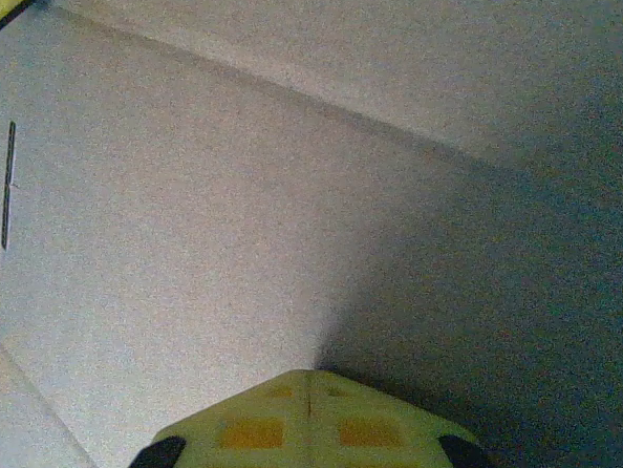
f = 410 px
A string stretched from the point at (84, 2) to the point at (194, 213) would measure 8.5 centimeters.
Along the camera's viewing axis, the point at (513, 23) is 7.0 centimeters out.
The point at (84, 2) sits 13.5 centimeters from the camera.
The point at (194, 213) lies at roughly 11.6 centimeters from the camera.
